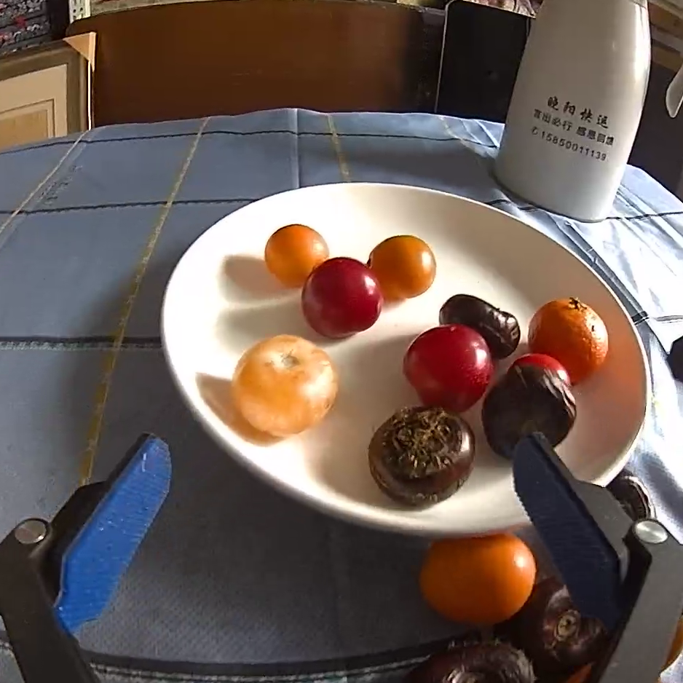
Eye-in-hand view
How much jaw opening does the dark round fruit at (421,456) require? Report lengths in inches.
1.6 inches
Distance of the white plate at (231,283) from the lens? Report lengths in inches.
9.8 inches
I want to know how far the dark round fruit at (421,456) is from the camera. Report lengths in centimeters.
15.5 centimeters
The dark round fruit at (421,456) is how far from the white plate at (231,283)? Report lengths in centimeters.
14.9 centimeters
